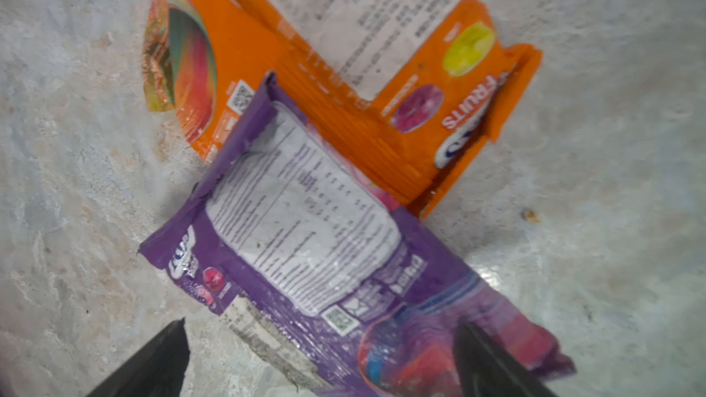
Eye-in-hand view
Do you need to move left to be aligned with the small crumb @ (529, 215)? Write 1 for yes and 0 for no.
0
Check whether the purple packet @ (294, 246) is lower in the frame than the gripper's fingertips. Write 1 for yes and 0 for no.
0.
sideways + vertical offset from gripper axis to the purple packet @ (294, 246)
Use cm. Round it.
The gripper should go 1 centimeter left and 2 centimeters up.
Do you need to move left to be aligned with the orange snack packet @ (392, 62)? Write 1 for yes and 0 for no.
0
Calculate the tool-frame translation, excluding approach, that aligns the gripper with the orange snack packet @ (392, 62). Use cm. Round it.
Go 3 centimeters right and 8 centimeters up.
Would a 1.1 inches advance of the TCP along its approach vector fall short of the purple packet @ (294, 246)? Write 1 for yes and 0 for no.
0
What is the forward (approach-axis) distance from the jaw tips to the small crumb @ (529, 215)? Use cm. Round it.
4 centimeters or so.
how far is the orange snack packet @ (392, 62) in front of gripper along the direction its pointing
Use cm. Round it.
4 centimeters from the fingertips.
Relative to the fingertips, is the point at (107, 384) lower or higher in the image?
The point at (107, 384) is lower in the image.
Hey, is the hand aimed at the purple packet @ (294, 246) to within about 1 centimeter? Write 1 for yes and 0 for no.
0
